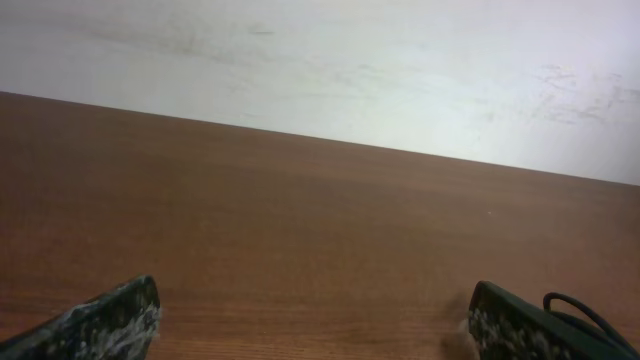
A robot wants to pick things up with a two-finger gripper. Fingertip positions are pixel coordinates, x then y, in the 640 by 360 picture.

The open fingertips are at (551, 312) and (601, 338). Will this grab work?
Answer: Yes

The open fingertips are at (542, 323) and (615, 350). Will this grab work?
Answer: Yes

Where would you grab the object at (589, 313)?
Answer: [[551, 309], [587, 324]]

